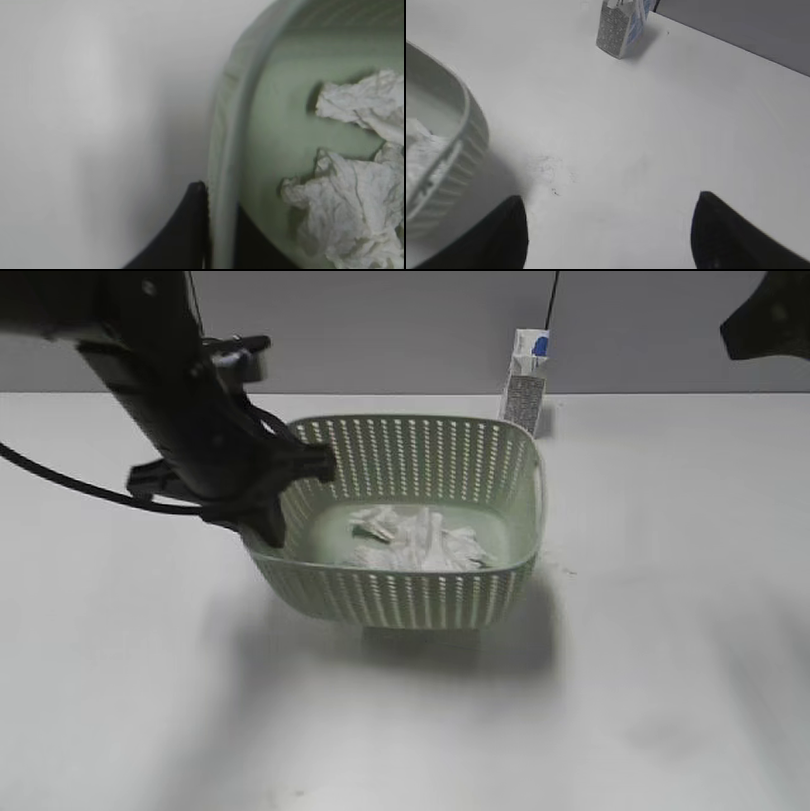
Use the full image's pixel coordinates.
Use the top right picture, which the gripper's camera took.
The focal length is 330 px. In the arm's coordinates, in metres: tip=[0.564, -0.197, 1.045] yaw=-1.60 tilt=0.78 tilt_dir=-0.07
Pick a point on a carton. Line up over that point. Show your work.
Carton: at (620, 28)
Where the gripper would land: (596, 256)
Error right in the image ≈ 0.025 m
Error up in the image ≈ 0.253 m
Image right, in the arm's axes = (cos(yaw), sin(yaw)) = (cos(-1.60), sin(-1.60)) = (-0.029, -1.000)
Image up, in the arm's axes = (-sin(yaw), cos(yaw)) = (1.000, -0.029)
Move = error right × image right + error up × image up = 0.025 × (-0.029, -1.000) + 0.253 × (1.000, -0.029) = (0.252, -0.032) m
Goal = tip + move = (0.564, -0.197) + (0.252, -0.032) = (0.816, -0.229) m
Distance to move = √(0.252² + (-0.032)²) = 0.254 m
Lined up before moving (within 0.02 m)? 0.254 ≥ 0.02, so no
